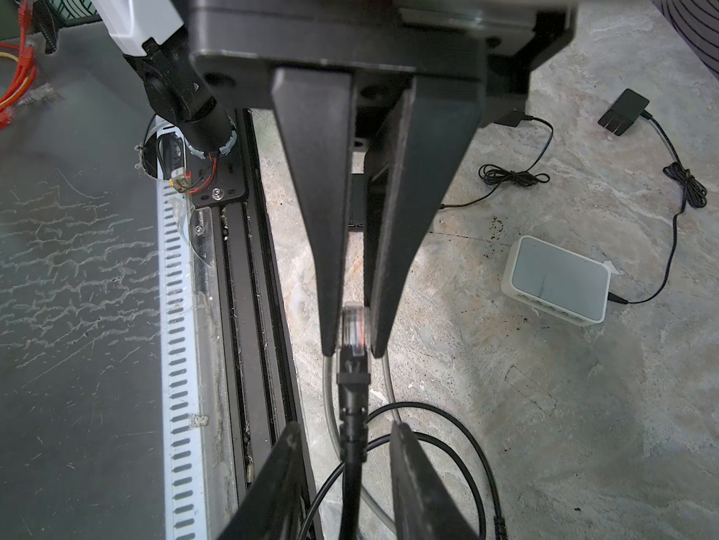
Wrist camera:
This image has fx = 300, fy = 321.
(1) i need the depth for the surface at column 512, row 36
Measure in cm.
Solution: Roughly 8.0 centimeters
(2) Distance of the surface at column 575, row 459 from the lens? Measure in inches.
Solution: Roughly 12.6 inches
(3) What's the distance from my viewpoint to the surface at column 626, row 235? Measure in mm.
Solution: Roughly 401 millimeters
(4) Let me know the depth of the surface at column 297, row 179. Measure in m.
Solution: Roughly 0.077 meters
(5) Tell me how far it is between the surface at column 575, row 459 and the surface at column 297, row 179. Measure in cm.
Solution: Roughly 39.2 centimeters
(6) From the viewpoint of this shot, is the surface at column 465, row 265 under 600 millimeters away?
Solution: Yes
